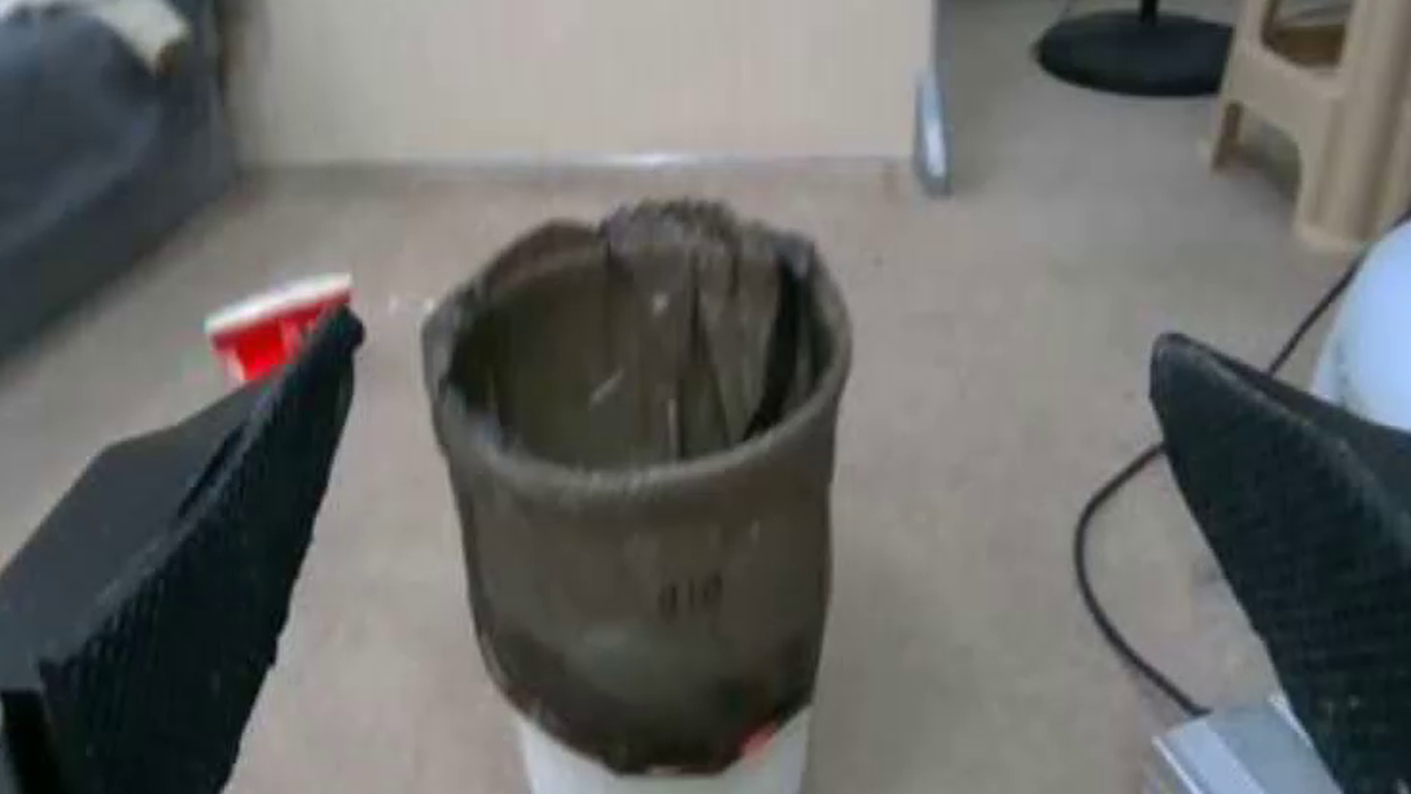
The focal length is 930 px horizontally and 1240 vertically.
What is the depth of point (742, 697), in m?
0.507
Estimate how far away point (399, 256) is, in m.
1.315
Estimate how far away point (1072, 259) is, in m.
1.197
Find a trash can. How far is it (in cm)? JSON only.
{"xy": [637, 376], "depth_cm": 67.6}
